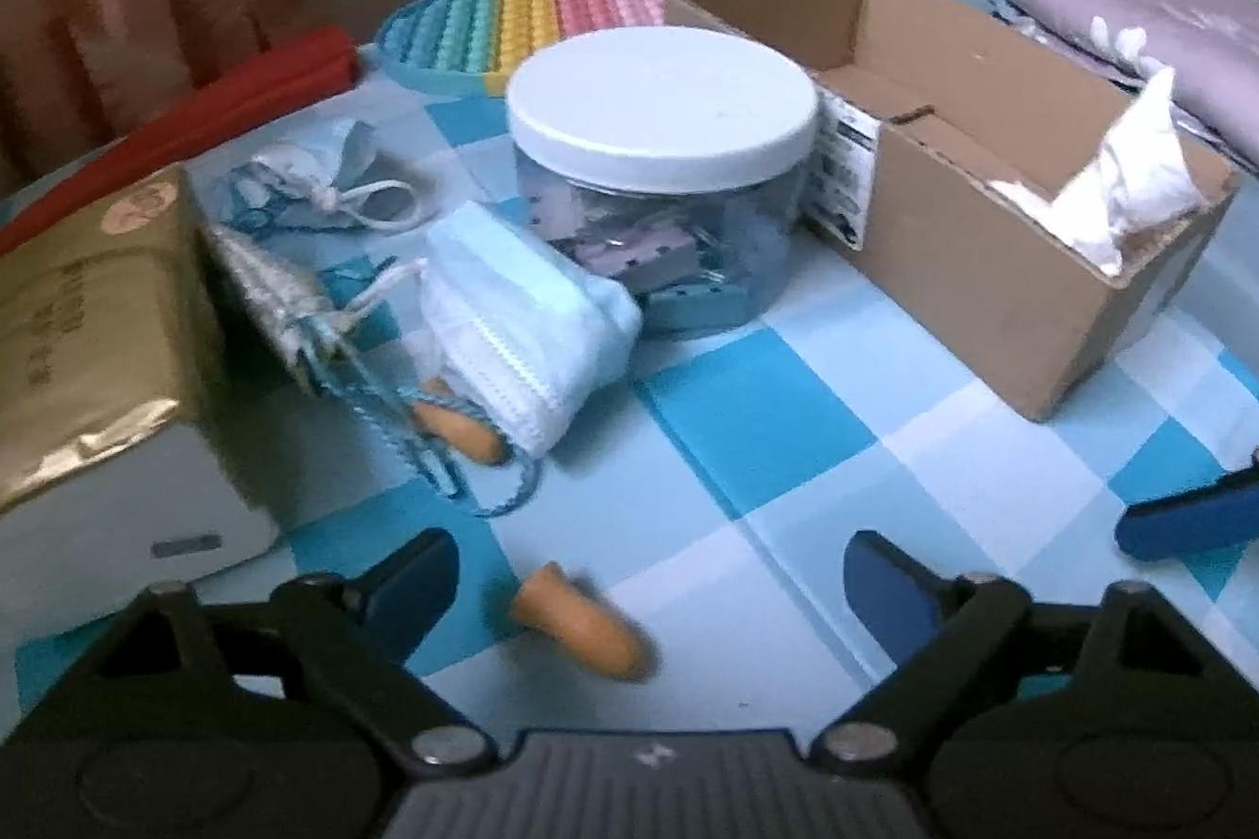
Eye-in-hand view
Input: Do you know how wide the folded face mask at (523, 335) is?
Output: Best guess: 0.049 m.
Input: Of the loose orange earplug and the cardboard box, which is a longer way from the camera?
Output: I'd go with the cardboard box.
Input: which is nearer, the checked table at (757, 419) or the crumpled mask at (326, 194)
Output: the checked table
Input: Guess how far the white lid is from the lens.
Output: Close to 0.192 m.
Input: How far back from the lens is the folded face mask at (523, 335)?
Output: It's about 0.187 m away.
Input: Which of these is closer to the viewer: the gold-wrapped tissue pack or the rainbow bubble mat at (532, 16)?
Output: Looks like the gold-wrapped tissue pack.
